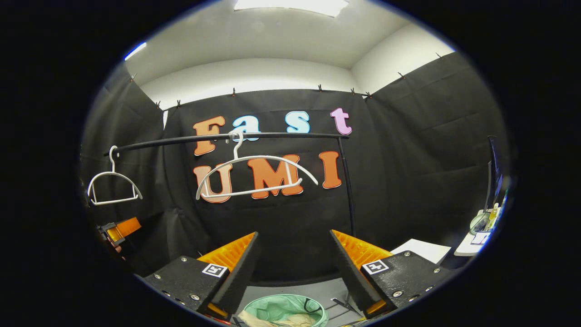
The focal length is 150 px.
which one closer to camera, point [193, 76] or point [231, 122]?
point [231, 122]
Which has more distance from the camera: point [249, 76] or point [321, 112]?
point [249, 76]
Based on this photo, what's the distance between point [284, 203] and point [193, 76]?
around 2.26 metres
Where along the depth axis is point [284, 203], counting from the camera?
around 1.01 metres
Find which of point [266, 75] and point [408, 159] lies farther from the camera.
point [266, 75]
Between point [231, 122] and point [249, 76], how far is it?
around 1.22 metres
